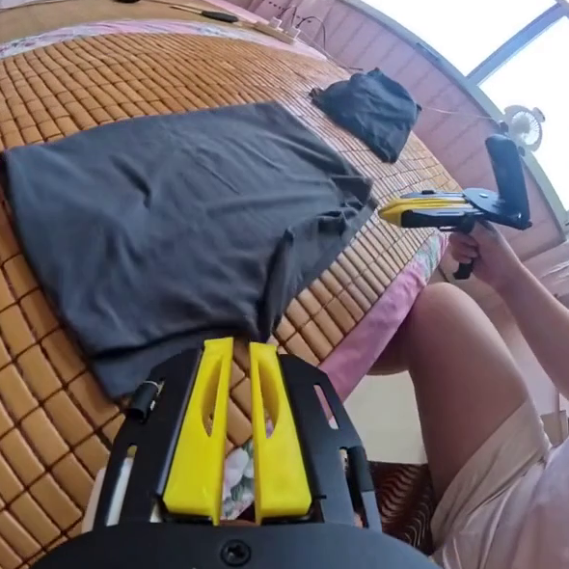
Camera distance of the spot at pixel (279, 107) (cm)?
I'd estimate 56.4 cm.
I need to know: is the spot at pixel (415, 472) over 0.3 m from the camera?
yes
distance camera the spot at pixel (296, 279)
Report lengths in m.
Roughly 0.339 m.
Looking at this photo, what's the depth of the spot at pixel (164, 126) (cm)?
Roughly 36.4 cm from the viewpoint.
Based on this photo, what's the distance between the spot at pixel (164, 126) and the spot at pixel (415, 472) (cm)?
The distance is about 74.0 cm.
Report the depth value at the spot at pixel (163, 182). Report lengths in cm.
I'd say 30.7 cm.
